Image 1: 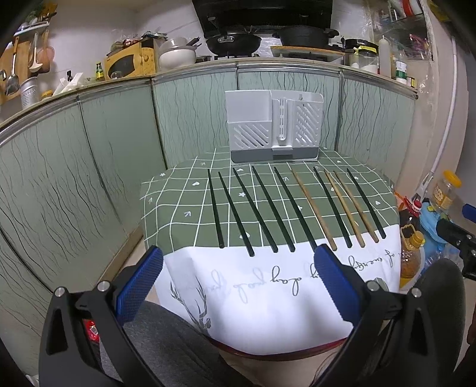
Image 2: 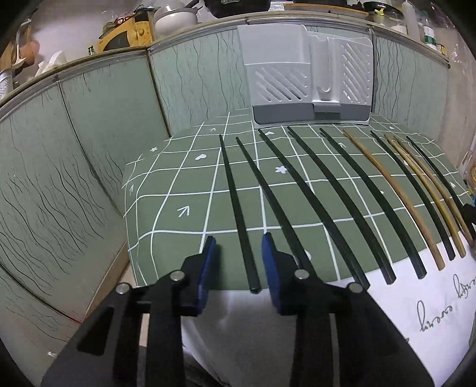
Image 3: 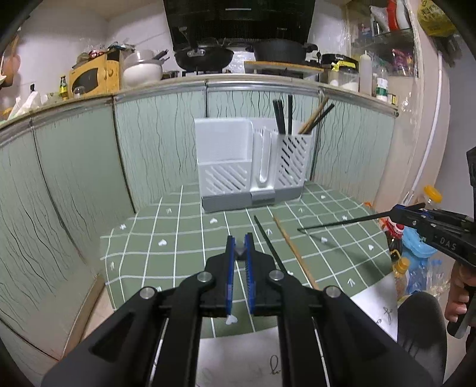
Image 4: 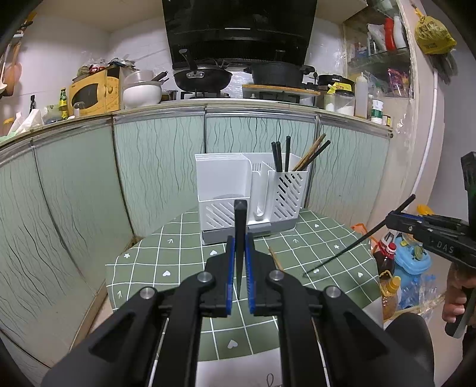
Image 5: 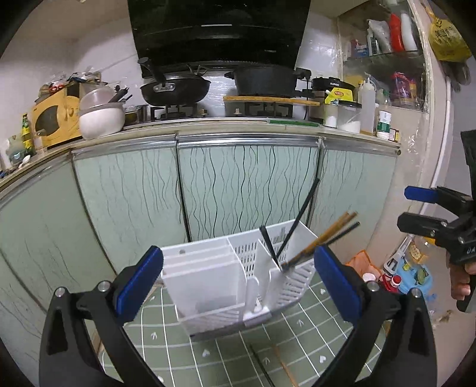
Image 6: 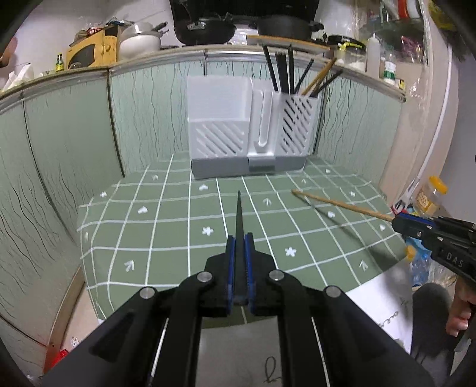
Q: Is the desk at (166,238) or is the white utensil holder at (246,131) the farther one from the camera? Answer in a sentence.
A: Comparing the white utensil holder at (246,131) and the desk at (166,238), the more distant object is the white utensil holder.
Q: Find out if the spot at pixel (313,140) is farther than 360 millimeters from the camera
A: Yes.
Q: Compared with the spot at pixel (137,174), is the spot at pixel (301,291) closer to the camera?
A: Yes.
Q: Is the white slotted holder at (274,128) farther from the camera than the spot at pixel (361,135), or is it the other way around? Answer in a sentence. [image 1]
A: Of the white slotted holder at (274,128) and the spot at pixel (361,135), the one farther from the camera is the spot at pixel (361,135).
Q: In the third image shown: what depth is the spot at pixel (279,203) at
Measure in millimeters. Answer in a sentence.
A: The depth of the spot at pixel (279,203) is 416 millimeters.
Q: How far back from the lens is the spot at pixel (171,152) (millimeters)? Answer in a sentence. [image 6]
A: The range from the camera to the spot at pixel (171,152) is 739 millimeters.
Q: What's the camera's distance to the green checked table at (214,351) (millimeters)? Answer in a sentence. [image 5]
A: The range from the camera to the green checked table at (214,351) is 242 millimeters.
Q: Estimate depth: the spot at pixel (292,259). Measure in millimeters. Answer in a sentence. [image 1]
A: The estimated depth of the spot at pixel (292,259) from the camera is 224 millimeters.
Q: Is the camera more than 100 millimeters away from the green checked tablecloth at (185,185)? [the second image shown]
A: Yes.
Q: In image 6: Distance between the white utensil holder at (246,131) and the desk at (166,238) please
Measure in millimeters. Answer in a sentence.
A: The distance separating the white utensil holder at (246,131) and the desk at (166,238) is roughly 213 millimeters.
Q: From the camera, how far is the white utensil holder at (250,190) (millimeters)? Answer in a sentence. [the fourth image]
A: Along the camera's viewing axis, the white utensil holder at (250,190) is 373 millimeters out.
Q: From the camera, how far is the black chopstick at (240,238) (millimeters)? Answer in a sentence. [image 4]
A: The black chopstick at (240,238) is at a depth of 111 millimeters.
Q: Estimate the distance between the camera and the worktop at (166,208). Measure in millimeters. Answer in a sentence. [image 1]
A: The camera depth at the worktop at (166,208) is 319 millimeters.
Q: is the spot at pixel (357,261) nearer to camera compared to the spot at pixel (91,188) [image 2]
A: Yes.
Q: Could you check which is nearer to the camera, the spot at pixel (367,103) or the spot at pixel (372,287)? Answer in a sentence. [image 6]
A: Between the spot at pixel (367,103) and the spot at pixel (372,287), the one that comes first in depth is the spot at pixel (372,287).
